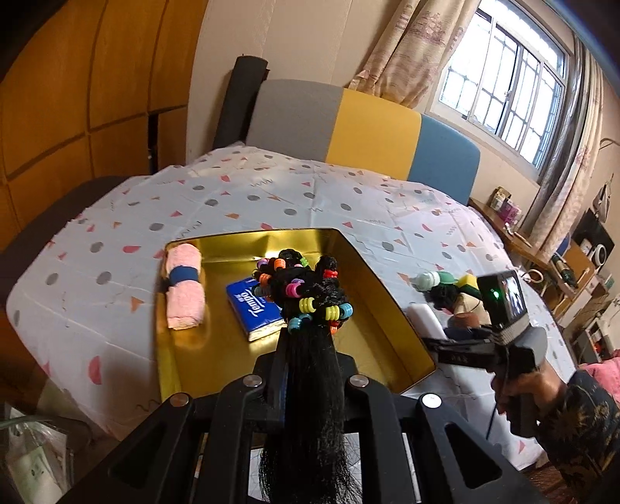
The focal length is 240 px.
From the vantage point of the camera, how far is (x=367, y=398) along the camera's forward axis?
6.5cm

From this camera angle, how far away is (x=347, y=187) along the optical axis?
0.682 metres

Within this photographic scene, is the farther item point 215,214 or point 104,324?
point 215,214

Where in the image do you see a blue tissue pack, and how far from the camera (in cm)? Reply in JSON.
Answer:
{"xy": [254, 306], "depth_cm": 27.0}

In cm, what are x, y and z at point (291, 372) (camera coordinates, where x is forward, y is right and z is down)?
(8.4, -0.5, 3.8)

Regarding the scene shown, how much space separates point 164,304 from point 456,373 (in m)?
0.409

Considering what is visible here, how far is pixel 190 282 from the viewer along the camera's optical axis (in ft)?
0.873

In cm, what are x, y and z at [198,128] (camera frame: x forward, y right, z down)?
(117.1, -65.0, -87.3)

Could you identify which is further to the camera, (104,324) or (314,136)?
(314,136)

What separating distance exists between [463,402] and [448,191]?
1025 millimetres

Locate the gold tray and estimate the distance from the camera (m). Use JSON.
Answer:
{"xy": [380, 295], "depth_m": 0.309}

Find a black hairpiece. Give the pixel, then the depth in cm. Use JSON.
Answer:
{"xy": [306, 299], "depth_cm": 11.4}

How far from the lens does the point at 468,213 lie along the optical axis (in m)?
0.738

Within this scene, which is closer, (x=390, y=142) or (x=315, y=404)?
(x=315, y=404)

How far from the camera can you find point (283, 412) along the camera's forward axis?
0.211 feet

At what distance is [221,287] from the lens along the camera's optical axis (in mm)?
320

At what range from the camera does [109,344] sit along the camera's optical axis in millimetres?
210

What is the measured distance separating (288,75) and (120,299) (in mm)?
1263

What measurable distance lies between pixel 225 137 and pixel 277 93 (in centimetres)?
33.9

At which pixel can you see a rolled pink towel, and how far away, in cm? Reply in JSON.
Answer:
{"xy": [184, 291], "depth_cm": 25.3}

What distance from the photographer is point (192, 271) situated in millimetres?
284
